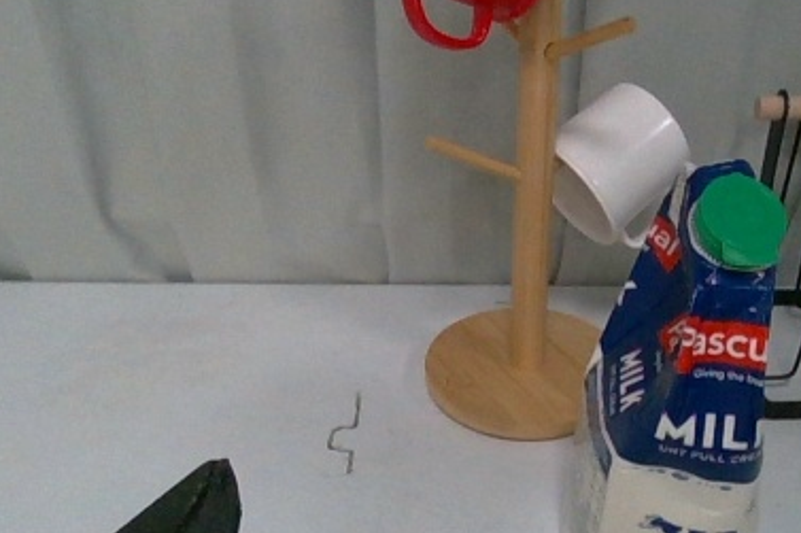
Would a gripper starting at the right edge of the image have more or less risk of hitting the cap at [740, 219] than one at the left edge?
more
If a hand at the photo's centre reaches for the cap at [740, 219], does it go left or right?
right
